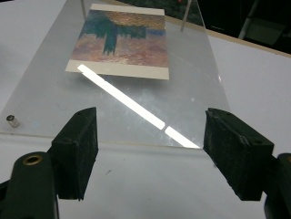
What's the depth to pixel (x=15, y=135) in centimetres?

19.0

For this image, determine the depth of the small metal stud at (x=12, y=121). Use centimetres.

19.9

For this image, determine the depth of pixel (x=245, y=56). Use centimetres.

37.8

